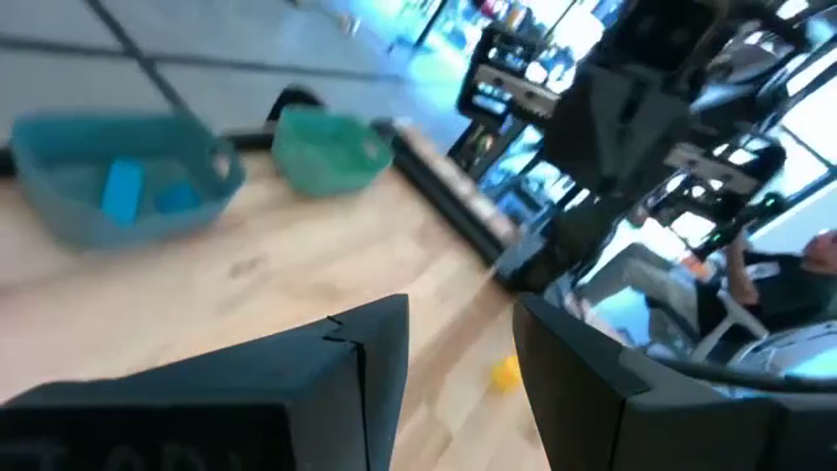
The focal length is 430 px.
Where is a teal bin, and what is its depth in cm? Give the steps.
Position in the image: (327, 135)
Endpoints: (273, 143), (384, 169)
Apparent span = √((384 - 273)² + (169 - 143)²) = 114 px
Physical span ≈ 15.7 cm
Depth = focal length × physical span / apparent span = 430 × 15.7 / 114 = 59.2 cm
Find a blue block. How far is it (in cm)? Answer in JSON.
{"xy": [123, 185], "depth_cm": 36.5}
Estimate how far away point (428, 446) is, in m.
0.394
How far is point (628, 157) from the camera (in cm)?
19.9
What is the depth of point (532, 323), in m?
0.089
